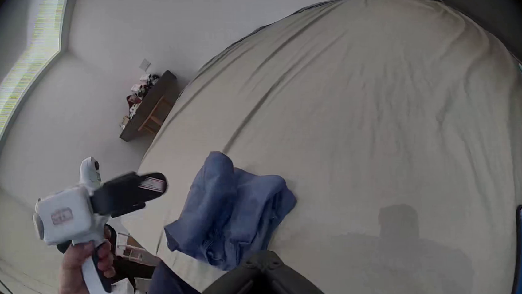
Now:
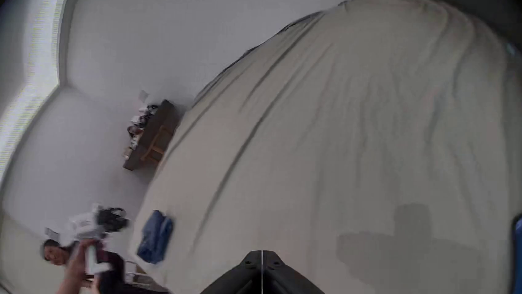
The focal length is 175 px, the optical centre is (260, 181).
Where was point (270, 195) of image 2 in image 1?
[273, 164]
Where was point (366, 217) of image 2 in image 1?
[376, 192]
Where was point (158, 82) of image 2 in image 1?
[162, 53]
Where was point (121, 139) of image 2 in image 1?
[119, 107]
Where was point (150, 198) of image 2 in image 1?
[143, 168]
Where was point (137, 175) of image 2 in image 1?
[132, 146]
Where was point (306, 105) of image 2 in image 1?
[318, 80]
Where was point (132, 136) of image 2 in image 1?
[131, 105]
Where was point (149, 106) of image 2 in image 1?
[151, 76]
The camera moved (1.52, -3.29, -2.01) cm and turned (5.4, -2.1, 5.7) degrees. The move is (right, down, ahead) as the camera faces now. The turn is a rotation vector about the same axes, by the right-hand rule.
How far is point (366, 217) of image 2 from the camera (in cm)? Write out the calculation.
Match in image 1: (376, 192)
Lens distortion: too large to triangulate
Estimated depth ≈ 21.4 cm
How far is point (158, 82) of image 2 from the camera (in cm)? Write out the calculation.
Match in image 1: (162, 53)
Lens distortion: too large to triangulate
Estimated depth ≈ 138.5 cm
